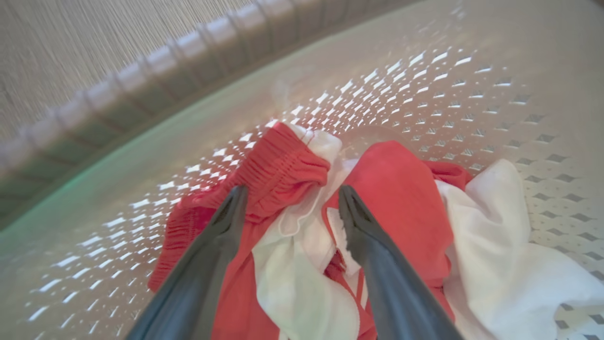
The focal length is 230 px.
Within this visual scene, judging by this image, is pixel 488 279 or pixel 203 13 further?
pixel 203 13

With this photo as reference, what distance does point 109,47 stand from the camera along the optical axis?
0.20 metres

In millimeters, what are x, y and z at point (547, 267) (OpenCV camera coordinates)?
(144, 61, 127)

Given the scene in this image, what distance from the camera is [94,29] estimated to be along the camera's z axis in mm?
200

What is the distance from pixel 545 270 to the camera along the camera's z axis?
127 mm

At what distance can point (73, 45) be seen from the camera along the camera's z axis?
19.7cm

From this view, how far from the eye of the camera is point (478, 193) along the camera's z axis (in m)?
0.14

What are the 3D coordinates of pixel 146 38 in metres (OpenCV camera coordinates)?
(-0.139, -0.112, 0.205)

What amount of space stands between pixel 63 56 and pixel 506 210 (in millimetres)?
356

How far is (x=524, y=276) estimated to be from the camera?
0.13m

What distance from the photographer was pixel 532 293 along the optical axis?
125mm

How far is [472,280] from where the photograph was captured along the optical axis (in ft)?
0.41

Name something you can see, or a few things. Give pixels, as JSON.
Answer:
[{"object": "basket", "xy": [424, 85]}, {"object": "clothing", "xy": [283, 160]}]

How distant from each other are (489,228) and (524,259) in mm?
34

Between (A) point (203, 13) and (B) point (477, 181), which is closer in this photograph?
(B) point (477, 181)

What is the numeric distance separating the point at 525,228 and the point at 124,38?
13.21 inches

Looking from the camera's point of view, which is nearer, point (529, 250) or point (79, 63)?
point (529, 250)

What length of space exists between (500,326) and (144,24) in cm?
34.6
